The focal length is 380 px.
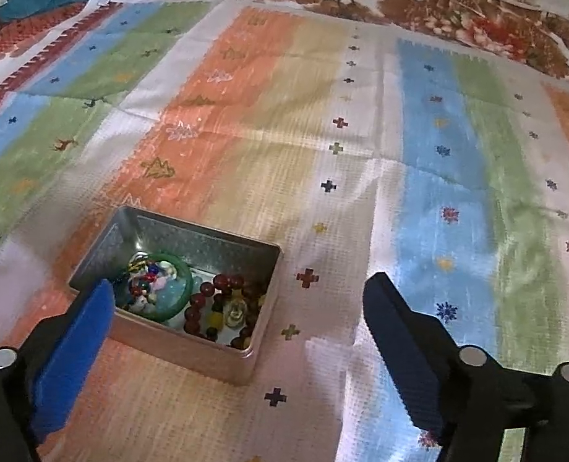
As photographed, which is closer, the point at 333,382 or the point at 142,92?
the point at 333,382

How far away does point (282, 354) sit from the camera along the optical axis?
0.29m

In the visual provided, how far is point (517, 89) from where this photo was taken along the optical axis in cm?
60.0

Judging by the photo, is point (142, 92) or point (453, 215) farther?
point (142, 92)

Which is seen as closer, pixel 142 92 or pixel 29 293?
pixel 29 293

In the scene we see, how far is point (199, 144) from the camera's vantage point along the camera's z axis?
43.9 centimetres

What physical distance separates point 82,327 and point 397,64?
64.2 centimetres

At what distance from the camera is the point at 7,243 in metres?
0.32

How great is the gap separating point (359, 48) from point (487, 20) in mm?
413

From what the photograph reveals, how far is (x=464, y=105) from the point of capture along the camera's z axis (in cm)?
53.7

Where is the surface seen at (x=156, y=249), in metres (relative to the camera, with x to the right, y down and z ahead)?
(-0.115, 0.019, 0.333)

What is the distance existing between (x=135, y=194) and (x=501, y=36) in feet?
2.78

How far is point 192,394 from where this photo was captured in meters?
0.27

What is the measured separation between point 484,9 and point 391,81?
480mm

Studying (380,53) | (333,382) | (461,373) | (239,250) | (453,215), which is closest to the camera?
(461,373)

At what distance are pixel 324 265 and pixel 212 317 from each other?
11.1 cm

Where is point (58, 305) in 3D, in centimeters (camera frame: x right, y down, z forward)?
(-19.7, 7.2, 29.2)

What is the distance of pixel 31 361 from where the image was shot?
2.83 inches

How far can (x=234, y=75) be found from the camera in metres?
0.53

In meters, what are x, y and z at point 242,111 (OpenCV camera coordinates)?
(-0.054, -0.156, 0.478)

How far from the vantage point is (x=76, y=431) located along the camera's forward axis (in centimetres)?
22.5

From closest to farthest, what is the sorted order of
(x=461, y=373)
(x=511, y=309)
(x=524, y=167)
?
(x=461, y=373), (x=511, y=309), (x=524, y=167)

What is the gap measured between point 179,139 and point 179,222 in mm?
188
